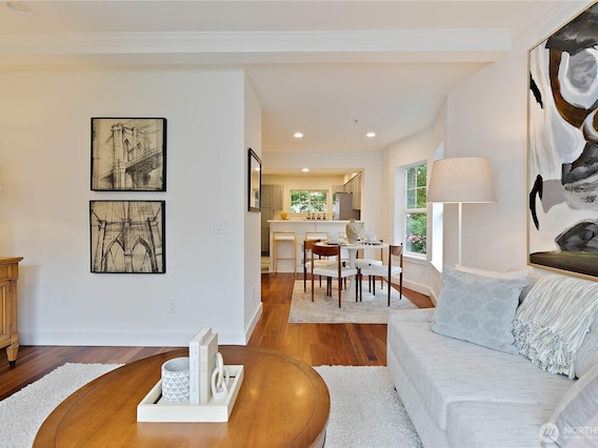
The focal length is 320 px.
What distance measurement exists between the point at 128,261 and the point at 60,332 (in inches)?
35.4

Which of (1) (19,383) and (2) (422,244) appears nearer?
(1) (19,383)

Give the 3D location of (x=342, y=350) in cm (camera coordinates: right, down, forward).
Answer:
(38, 109, 274)

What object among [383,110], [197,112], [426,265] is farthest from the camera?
[426,265]

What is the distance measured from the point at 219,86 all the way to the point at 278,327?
2412 millimetres

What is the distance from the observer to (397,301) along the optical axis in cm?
430

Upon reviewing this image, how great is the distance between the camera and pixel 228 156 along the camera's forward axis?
285 centimetres

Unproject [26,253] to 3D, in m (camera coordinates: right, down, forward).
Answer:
(-2.45, 0.27, 2.86)

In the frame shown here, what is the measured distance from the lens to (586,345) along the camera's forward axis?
1.32 m

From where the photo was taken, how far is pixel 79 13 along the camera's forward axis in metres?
2.18

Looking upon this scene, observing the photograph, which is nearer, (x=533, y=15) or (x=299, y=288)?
(x=533, y=15)

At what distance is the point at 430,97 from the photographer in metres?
3.43

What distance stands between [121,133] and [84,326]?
1.77m

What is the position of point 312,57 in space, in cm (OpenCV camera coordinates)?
(10, -130, 249)

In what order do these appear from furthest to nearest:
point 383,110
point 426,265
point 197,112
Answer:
point 426,265
point 383,110
point 197,112

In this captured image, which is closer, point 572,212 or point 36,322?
point 572,212

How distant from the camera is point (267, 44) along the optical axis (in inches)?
95.1

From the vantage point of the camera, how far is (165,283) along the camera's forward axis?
2.86 meters

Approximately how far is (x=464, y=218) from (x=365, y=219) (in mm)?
3406

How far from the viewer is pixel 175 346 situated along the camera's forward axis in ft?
9.25

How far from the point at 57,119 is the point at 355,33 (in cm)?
266

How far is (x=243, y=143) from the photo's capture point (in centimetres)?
286

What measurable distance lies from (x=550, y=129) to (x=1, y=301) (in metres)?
3.93
